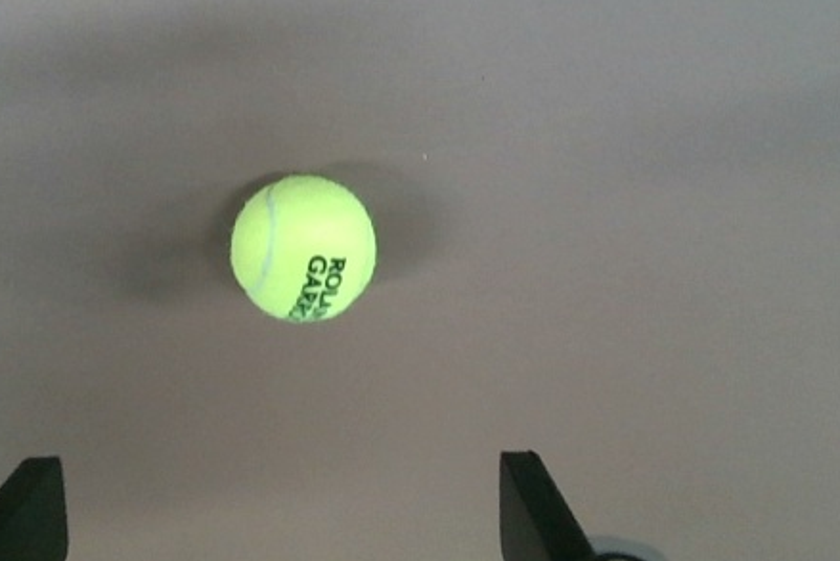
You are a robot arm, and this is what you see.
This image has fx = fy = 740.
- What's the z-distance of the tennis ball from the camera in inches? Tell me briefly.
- The distance between the lens and the tennis ball is 12.7in.
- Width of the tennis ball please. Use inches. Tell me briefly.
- The estimated width of the tennis ball is 2.6in.
